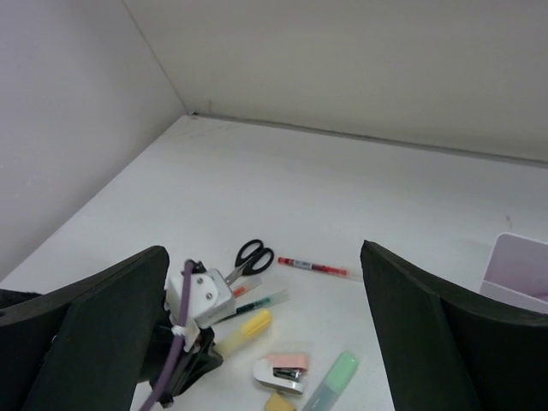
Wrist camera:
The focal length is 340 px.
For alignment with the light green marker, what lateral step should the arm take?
right by 8 centimeters
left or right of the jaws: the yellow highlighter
left
